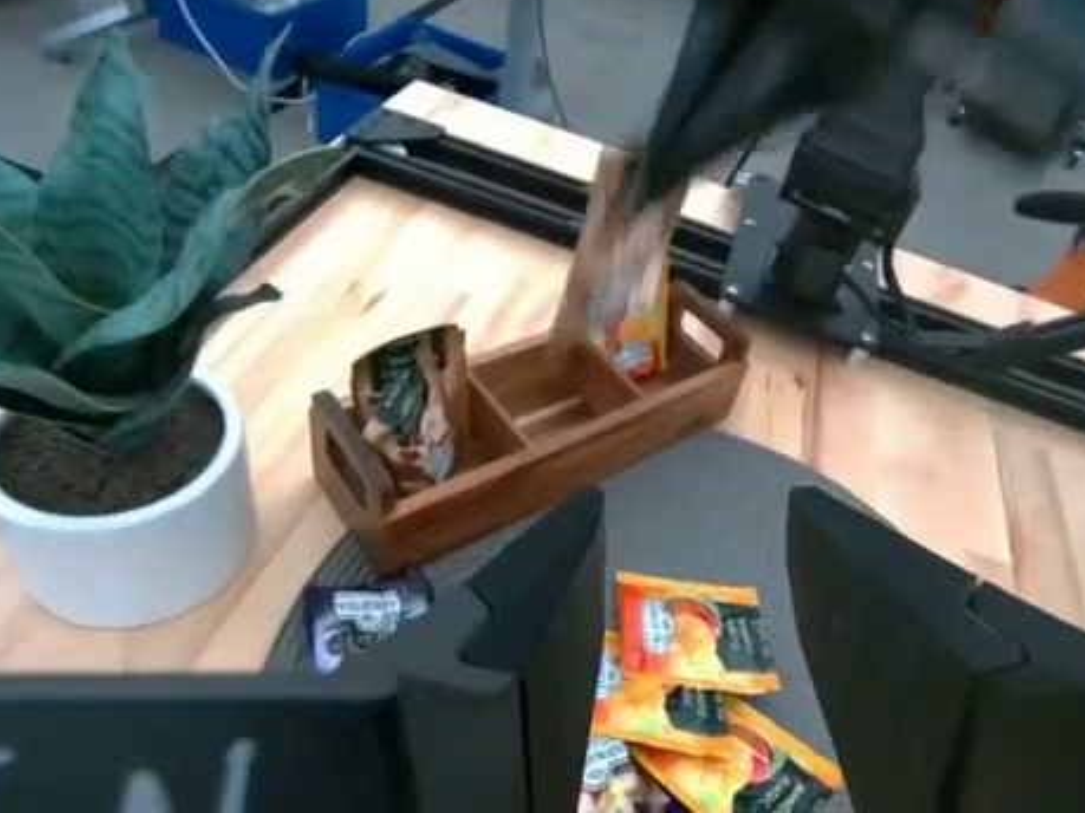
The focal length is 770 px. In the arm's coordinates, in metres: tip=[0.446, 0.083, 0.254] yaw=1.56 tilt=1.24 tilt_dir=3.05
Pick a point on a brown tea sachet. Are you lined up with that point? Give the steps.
Brown tea sachet: at (412, 400)
Where the gripper would land if lowered straight down: below the picture
Error right in the picture ≈ -0.076 m
Error up in the picture ≈ 0.206 m
Picture right, in the arm's axes = (cos(yaw), sin(yaw)) = (cos(1.56), sin(1.56)) = (0.011, 1.000)
Picture up, in the arm's axes = (-sin(yaw), cos(yaw)) = (-1.000, 0.011)
Move = error right × picture right + error up × picture up = -0.076 × (0.011, 1.000) + 0.206 × (-1.000, 0.011) = (-0.207, -0.074) m
Goal = tip + move = (0.446, 0.083) + (-0.207, -0.074) = (0.239, 0.009) m
Length of the move = √((-0.207)² + (-0.074)²) = 0.220 m
Lined up (within 0.02 m)? 0.220 ≥ 0.02, so no
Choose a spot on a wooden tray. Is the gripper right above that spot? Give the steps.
Wooden tray: at (559, 395)
Where the gripper would land if lowered straight down: below the picture
Error right in the picture ≈ -0.003 m
Error up in the picture ≈ 0.290 m
Picture right, in the arm's axes = (cos(yaw), sin(yaw)) = (cos(1.56), sin(1.56)) = (0.011, 1.000)
Picture up, in the arm's axes = (-sin(yaw), cos(yaw)) = (-1.000, 0.011)
Move = error right × picture right + error up × picture up = -0.003 × (0.011, 1.000) + 0.290 × (-1.000, 0.011) = (-0.290, 0.000) m
Goal = tip + move = (0.446, 0.083) + (-0.290, 0.000) = (0.156, 0.083) m
Length of the move = √((-0.290)² + 0.000²) = 0.290 m
Lined up (within 0.02 m)? 0.290 ≥ 0.02, so no
